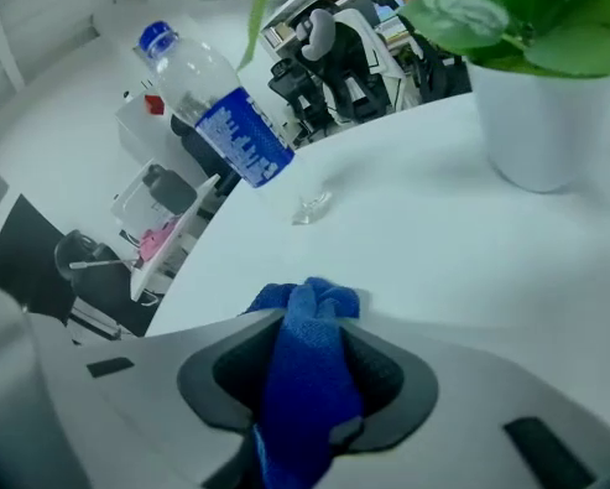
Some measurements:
From the look of it, the spot at pixel (162, 320) is 0.305 m from the camera.
The z-distance from the camera to the spot at pixel (288, 208) is 0.184 m.
The camera sees the spot at pixel (473, 131) at a depth of 0.125 m.
